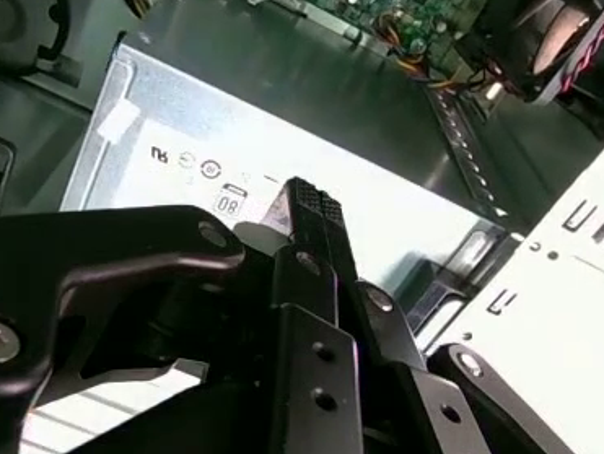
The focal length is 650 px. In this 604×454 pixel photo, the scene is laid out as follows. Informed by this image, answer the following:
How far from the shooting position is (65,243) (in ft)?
0.298

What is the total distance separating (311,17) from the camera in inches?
12.63

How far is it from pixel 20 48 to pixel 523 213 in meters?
0.266

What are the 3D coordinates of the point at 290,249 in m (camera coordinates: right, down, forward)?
(-0.002, 0.004, 0.124)

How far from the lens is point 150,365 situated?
0.109 metres

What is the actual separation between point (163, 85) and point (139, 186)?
0.036 meters

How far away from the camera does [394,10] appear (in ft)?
1.040

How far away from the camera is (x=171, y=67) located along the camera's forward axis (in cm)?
19.3

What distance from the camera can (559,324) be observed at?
17.49 inches

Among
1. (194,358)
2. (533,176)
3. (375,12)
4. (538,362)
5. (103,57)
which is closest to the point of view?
(194,358)

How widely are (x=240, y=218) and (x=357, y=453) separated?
0.149 metres

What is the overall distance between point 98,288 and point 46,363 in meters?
0.021

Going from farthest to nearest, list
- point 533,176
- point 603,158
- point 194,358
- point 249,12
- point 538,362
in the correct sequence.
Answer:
1. point 538,362
2. point 249,12
3. point 533,176
4. point 603,158
5. point 194,358

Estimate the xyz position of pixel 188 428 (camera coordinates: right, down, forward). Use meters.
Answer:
(-0.014, 0.025, 0.078)

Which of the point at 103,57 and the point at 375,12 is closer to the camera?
the point at 375,12

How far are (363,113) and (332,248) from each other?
0.397 feet

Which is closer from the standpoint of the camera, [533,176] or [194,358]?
[194,358]

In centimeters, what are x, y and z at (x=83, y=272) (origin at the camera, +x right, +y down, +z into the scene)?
(-3.0, 0.6, 8.7)

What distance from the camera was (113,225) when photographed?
0.329ft

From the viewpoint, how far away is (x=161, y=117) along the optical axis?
20.1cm

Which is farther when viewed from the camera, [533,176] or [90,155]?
[533,176]

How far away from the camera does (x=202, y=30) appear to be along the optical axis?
0.233 metres

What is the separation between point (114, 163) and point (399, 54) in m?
0.173
